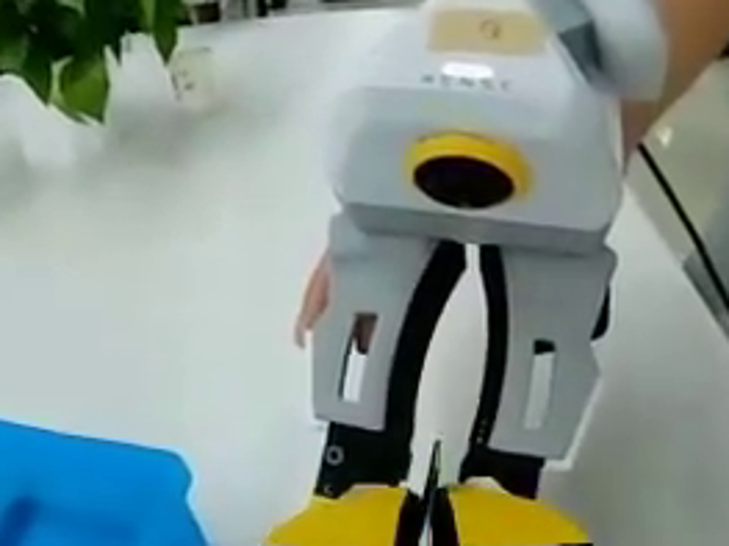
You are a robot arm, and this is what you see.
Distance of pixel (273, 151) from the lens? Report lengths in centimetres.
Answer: 61.5
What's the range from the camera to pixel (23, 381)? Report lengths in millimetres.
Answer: 312
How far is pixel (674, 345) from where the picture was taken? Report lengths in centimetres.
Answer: 30.1
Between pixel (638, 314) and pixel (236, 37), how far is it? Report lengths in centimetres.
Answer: 129.7
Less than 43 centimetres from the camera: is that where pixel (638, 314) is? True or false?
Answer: true
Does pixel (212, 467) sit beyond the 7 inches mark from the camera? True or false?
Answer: true
